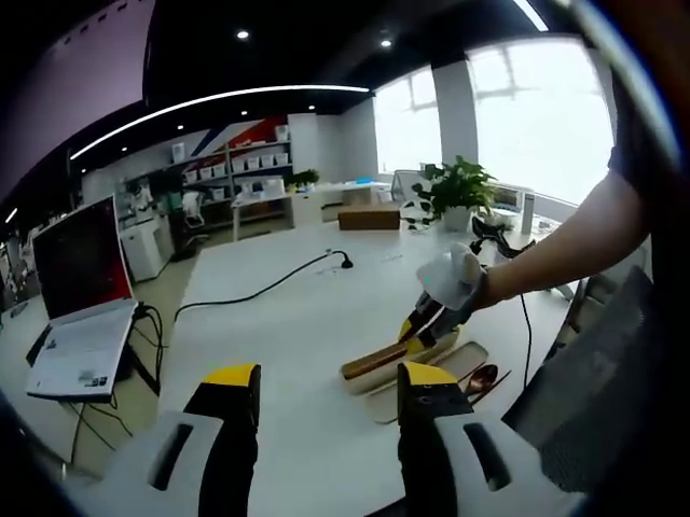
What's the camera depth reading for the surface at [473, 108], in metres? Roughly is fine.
2.1
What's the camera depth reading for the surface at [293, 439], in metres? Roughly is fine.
0.2
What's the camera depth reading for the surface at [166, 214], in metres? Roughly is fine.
3.4
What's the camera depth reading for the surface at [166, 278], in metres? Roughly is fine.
2.8
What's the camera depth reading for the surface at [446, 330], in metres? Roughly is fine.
0.3
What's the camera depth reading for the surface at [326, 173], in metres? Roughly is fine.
6.1
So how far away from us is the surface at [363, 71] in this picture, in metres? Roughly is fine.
3.4
